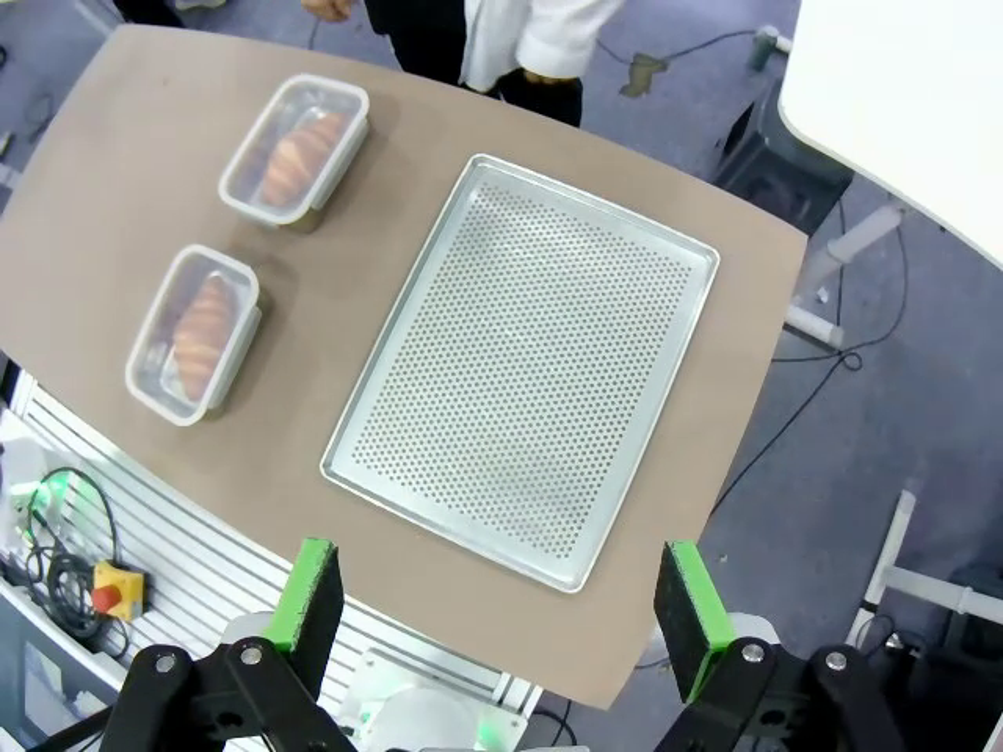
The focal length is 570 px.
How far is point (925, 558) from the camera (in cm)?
138.0
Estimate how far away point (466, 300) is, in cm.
61.5
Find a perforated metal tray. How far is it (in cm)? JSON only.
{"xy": [533, 361], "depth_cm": 60.3}
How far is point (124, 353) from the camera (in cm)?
63.4
